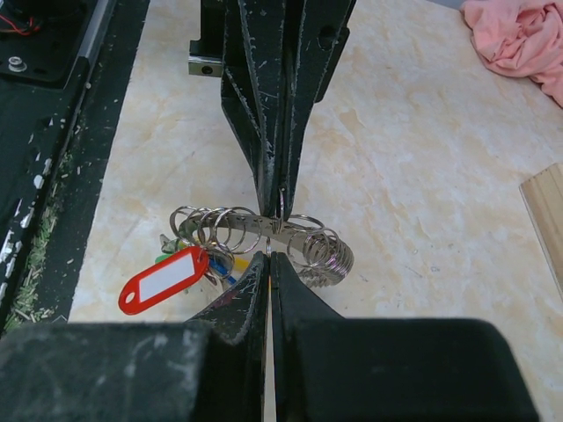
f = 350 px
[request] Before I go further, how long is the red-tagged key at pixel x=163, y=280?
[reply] 4.8cm.
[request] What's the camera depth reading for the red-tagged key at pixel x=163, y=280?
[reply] 16.7cm.
